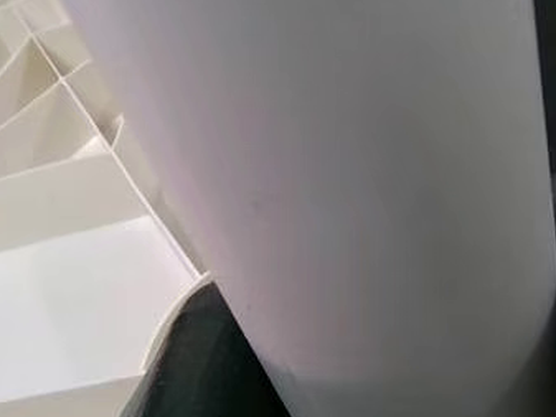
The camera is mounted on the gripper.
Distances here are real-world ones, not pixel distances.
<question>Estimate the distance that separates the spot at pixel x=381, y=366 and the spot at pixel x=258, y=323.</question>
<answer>0.012 m</answer>
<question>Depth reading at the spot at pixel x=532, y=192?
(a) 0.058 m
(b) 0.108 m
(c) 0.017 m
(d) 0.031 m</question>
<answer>a</answer>
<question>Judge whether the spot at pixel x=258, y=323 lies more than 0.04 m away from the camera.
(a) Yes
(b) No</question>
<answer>a</answer>
